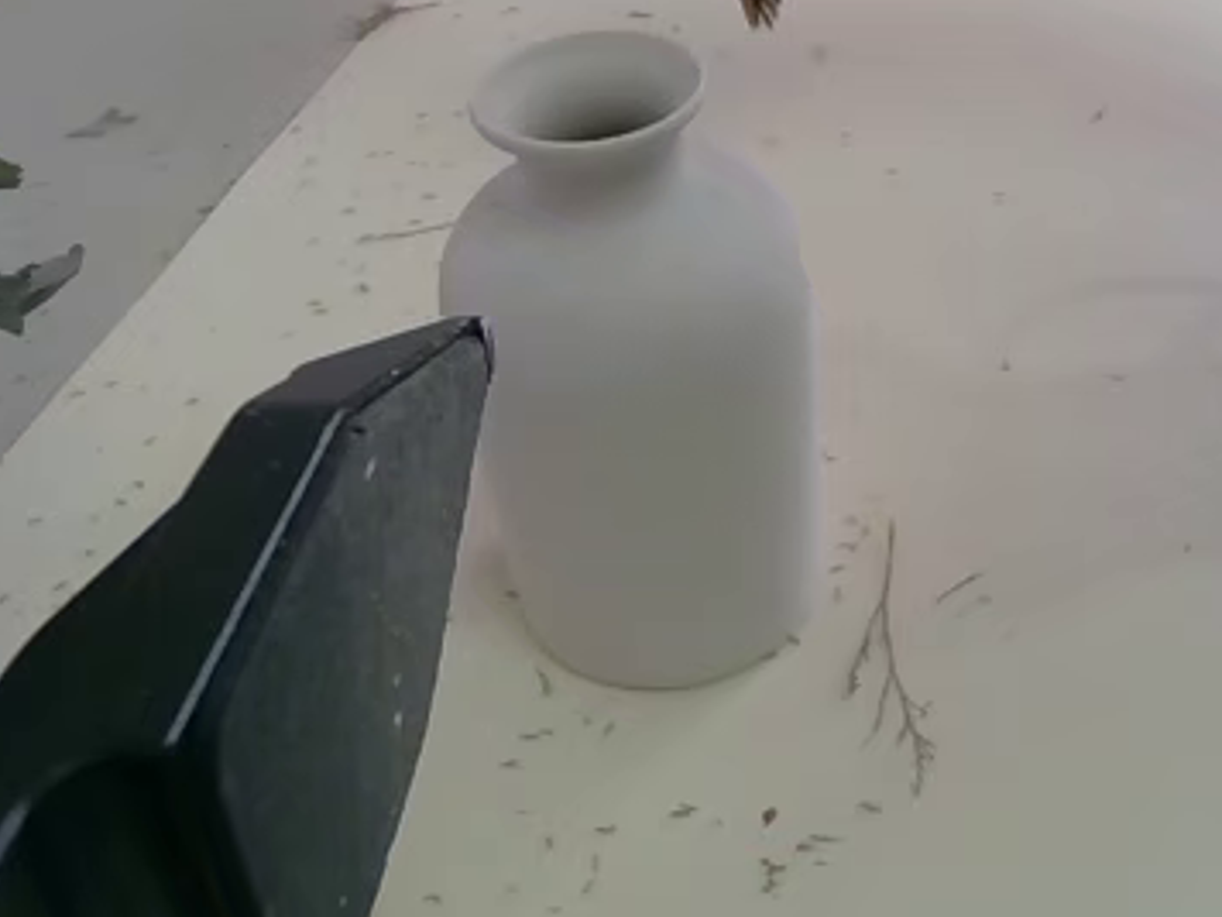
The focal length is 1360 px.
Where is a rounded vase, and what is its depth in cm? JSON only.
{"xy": [629, 410], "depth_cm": 26.0}
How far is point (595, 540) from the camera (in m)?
0.280
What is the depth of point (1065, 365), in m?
0.393
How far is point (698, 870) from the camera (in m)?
0.275
